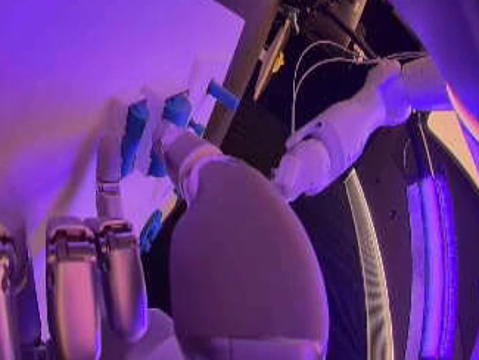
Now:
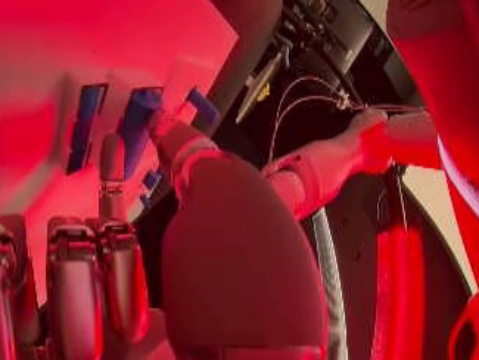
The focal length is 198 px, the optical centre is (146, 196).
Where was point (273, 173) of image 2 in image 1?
[296, 144]
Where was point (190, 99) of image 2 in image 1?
[210, 92]
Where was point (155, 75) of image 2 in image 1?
[178, 80]
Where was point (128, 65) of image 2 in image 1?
[156, 78]
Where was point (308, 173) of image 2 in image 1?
[331, 137]
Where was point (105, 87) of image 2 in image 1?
[143, 103]
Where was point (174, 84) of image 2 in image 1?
[196, 83]
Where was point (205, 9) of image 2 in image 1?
[212, 9]
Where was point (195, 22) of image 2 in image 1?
[205, 24]
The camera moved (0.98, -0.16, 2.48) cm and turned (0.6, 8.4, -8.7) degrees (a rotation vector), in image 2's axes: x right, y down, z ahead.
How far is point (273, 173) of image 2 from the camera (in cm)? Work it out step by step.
Match in image 1: (296, 144)
Lens distortion: too large to triangulate
Depth ≈ 34.6 cm
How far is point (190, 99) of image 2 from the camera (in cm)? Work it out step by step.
Match in image 1: (210, 92)
Lens distortion: too large to triangulate
Depth ≈ 22.9 cm
